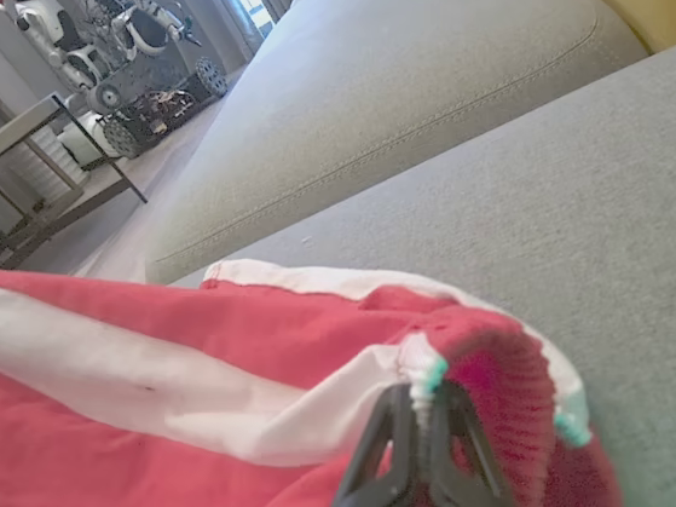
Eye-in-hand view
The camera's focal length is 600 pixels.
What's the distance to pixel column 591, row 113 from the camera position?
303mm

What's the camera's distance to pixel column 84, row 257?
2310mm

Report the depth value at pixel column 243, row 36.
3797mm

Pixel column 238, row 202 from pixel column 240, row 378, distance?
462mm

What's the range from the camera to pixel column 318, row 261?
327mm

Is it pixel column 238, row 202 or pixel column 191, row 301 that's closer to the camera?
Pixel column 191, row 301

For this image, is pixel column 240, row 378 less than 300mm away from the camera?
Yes

